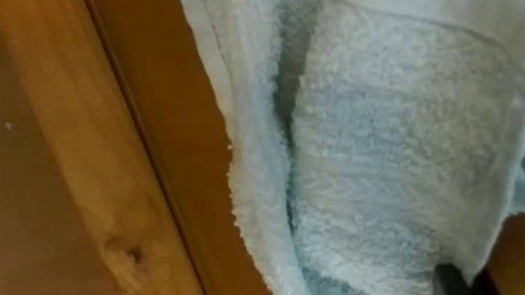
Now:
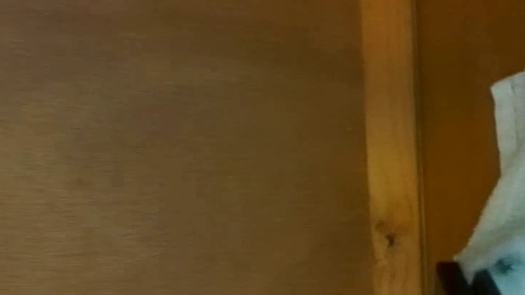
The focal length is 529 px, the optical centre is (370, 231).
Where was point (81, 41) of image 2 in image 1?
out of view
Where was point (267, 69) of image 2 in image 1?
out of view
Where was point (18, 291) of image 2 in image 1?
out of view
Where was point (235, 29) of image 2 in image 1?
out of view
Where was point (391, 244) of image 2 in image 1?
[138, 259]
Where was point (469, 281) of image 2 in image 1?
on the gripper
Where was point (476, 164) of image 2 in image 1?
[205, 131]
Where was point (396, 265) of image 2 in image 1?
[157, 282]
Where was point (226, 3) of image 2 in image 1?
out of view
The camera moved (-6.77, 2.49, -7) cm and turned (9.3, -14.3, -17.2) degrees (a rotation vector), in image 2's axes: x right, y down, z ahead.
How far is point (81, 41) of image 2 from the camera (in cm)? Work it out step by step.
Same point in image 1: out of view, so can't triangulate
Depth by eye ≈ 26.0 cm
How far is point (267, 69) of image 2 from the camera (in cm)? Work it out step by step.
Same point in image 1: out of view, so can't triangulate
Depth by eye ≈ 31.0 cm
